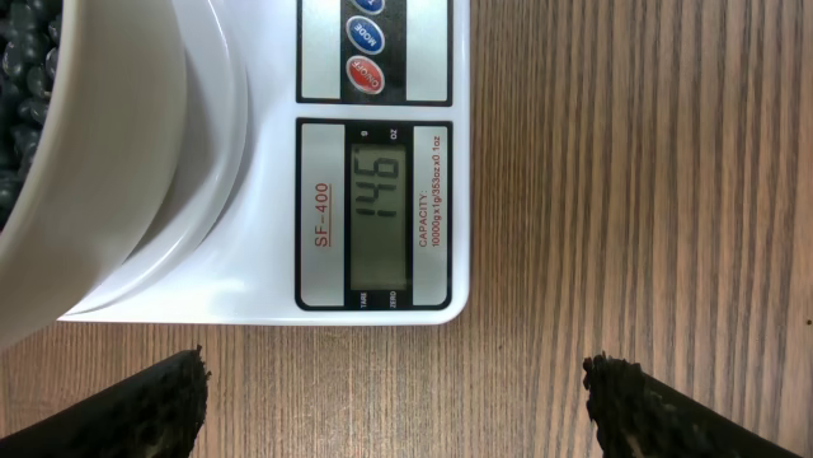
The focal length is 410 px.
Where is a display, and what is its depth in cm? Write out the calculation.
Location: (379, 159)
Opposite edges: (378, 145), (378, 289)
Size in pixels = 289 - 145 = 144 px
Real size ≈ 5.1 cm
Depth = focal length × real size / size in pixels = 410 × 5.1 / 144 = 14.5 cm
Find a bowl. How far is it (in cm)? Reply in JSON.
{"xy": [103, 169], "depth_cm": 7.9}
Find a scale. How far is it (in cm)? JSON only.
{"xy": [309, 233], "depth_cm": 14.6}
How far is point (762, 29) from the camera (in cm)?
15.9
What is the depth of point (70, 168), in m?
0.071
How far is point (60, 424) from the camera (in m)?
0.061
